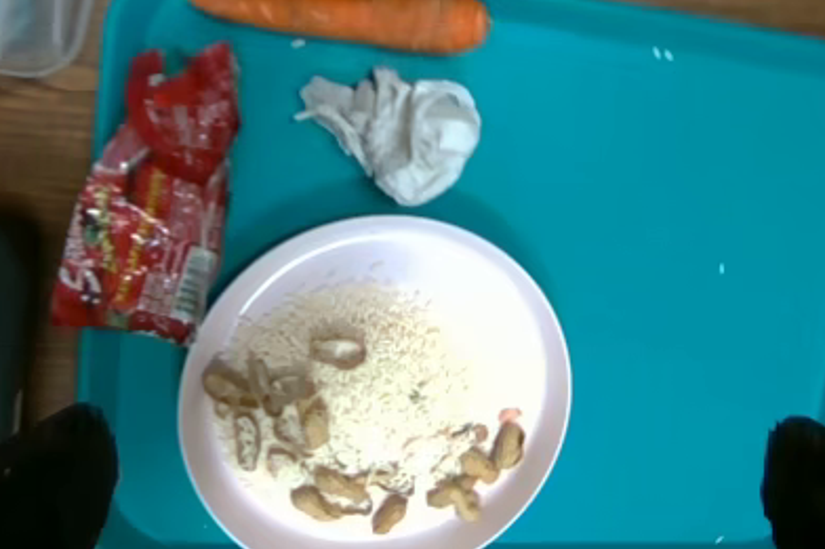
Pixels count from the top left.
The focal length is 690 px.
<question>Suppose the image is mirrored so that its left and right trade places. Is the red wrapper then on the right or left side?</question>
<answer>right</answer>
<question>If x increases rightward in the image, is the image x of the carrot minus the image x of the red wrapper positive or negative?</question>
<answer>positive</answer>
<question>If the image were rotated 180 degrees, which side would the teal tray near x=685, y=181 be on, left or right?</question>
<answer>left</answer>
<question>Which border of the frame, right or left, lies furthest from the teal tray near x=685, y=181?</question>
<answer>left</answer>
